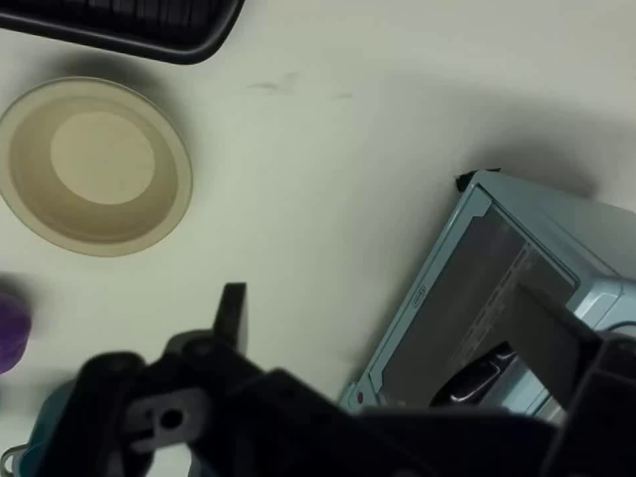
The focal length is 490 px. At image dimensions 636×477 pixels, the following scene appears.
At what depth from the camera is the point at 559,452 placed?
7.9cm

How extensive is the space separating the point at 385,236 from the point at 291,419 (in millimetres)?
436

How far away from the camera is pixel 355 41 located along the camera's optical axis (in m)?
0.402

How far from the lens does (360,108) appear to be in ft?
1.424

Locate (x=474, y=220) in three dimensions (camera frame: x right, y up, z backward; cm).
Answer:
(14.0, 1.6, -45.1)

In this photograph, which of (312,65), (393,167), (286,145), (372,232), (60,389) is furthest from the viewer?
(60,389)

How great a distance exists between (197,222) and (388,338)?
244 mm

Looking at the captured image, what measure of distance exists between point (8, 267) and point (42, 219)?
97mm

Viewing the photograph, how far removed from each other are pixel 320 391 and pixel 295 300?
0.523ft

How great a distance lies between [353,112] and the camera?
0.435m

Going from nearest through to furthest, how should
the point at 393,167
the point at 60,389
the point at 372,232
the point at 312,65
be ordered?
the point at 312,65
the point at 393,167
the point at 372,232
the point at 60,389

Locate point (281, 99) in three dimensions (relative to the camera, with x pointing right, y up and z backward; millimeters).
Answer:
(-31, 120, -416)

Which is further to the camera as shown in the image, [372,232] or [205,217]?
[372,232]

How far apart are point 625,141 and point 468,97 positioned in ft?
0.584

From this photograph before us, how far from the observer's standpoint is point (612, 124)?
48.9cm

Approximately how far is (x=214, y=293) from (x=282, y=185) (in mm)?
145

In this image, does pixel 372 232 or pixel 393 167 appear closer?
pixel 393 167

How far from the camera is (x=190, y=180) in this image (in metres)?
0.404

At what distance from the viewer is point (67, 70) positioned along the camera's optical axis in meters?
0.372

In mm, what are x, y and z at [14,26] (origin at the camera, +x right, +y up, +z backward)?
(-217, 151, -332)

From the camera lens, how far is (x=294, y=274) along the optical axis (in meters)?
0.520

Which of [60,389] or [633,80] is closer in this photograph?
[633,80]

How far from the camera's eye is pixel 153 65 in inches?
15.03
